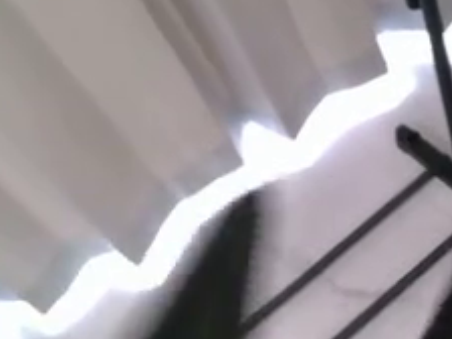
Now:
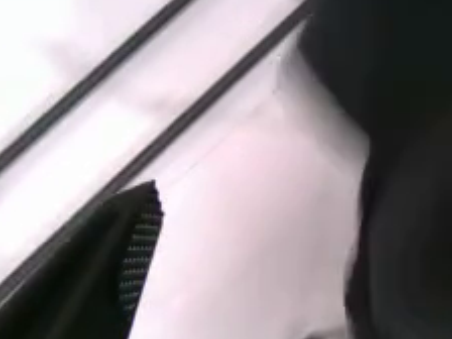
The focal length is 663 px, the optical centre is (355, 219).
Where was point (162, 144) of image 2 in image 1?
[360, 323]
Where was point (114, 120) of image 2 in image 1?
[323, 304]
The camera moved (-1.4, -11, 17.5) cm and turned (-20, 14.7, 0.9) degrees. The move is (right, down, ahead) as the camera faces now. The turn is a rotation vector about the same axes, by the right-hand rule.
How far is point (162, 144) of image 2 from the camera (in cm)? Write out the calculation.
Match in image 1: (360, 323)
Lens distortion: small
With the camera's turn undone = (360, 323) rotated by (20, -14.7, -0.9) degrees = (184, 89)
Parallax in y = 89 - 144 = -55 px
Pixels from centre = 89 - 219 = -130 px
Depth = (focal length * move down - pixels from centre * move ahead) / parallax = (663 * (-11) - (-130) * 17.5) / (-55) = (-7293 - (-2275)) / (-55) = -5018 / (-55) = 91.2 cm
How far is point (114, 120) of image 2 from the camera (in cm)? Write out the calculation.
Match in image 1: (323, 304)
Lens distortion: small
With the camera's turn undone = (323, 304) rotated by (20, -14.7, -0.9) degrees = (142, 69)
Parallax in y = 69 - 120 = -51 px
Pixels from centre = 69 - 219 = -150 px
Depth = (focal length * move down - pixels from centre * move ahead) / parallax = (663 * (-11) - (-150) * 17.5) / (-51) = (-7293 - (-2625)) / (-51) = -4668 / (-51) = 91.5 cm
